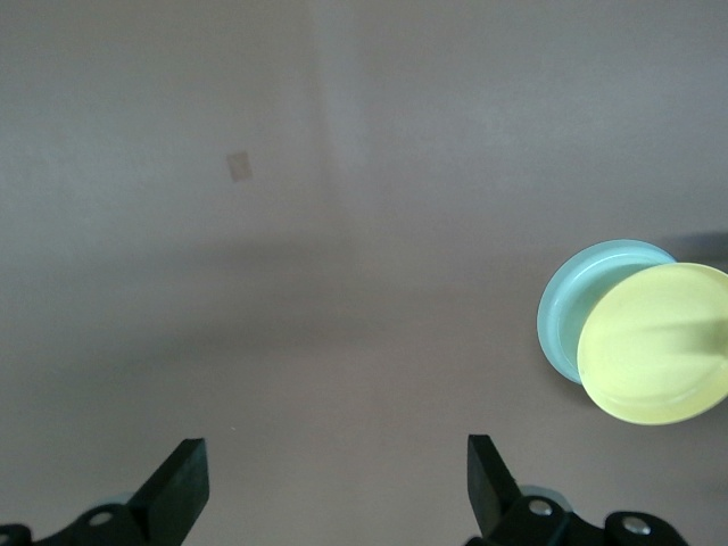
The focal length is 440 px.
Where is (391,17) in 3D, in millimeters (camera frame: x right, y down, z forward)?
(25, -266, 448)

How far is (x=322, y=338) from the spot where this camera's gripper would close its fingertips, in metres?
0.359

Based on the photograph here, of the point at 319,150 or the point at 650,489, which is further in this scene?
the point at 650,489

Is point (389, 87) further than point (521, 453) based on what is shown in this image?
No

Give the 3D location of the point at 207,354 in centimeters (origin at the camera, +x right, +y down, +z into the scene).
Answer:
(-19.2, 9.2, 52.8)

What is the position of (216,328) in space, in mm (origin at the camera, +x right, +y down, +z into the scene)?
(-178, 59, 521)

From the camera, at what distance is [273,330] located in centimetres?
52.0

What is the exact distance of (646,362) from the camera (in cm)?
44.8

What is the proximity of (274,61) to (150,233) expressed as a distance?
23.4 cm

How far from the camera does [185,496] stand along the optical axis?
0.132 metres

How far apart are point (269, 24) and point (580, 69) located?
32.7 cm

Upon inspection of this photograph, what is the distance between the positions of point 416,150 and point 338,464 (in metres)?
0.392

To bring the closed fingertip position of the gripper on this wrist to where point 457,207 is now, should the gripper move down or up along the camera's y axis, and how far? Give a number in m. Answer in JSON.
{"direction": "up", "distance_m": 0.140}

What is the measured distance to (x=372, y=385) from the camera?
53.2 cm

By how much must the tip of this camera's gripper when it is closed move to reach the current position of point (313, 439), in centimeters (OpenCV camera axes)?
(-5.7, 14.0, 38.5)

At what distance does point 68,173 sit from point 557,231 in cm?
54.9

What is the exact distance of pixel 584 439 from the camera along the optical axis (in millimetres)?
543

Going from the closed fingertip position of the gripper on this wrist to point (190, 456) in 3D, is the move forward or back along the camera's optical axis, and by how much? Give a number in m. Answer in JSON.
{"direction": "back", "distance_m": 0.028}

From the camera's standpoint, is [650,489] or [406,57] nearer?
[406,57]

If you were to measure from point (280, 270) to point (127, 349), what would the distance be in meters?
0.213

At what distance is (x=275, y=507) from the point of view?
1.874ft

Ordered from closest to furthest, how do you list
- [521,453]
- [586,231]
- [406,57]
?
[406,57] < [586,231] < [521,453]

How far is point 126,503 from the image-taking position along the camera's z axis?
0.114 metres

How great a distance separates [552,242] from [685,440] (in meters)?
0.308

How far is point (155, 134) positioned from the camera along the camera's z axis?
47.6cm

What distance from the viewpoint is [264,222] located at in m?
0.494

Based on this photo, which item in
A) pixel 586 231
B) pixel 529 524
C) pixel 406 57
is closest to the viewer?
pixel 529 524
